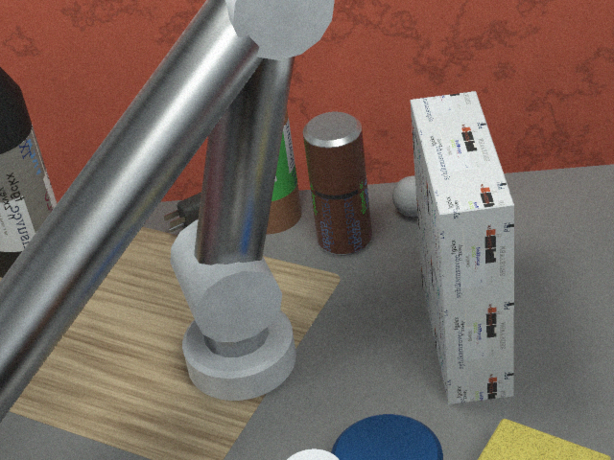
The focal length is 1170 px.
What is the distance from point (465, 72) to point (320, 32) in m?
0.690

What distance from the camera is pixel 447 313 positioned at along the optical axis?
0.887 meters

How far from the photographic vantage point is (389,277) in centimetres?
107.9

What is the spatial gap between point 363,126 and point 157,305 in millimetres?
522

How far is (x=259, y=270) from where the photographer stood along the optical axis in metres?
0.910

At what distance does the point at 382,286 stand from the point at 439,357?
4.59 inches

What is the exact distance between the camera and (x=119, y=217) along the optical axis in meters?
0.770

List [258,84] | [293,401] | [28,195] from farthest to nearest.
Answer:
[28,195]
[293,401]
[258,84]

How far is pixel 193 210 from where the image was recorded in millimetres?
1140

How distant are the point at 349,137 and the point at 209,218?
0.189m

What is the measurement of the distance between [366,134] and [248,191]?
0.668 m

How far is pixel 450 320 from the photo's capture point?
89.2 cm

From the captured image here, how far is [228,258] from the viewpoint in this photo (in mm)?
906

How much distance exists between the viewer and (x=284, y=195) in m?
1.123

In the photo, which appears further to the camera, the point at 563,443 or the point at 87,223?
the point at 563,443

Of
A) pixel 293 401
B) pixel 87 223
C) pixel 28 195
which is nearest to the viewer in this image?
pixel 87 223

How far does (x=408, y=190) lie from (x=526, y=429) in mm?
311

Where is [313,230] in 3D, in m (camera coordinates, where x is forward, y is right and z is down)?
(1.144, 0.006, 0.000)

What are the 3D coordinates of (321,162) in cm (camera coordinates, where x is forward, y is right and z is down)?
(103.8, 1.3, -6.0)

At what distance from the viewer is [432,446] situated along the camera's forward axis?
87.7 centimetres

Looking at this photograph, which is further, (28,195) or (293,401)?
(28,195)

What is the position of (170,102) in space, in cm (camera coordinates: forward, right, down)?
(77.4, -9.1, -8.5)

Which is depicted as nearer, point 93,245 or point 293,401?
point 93,245
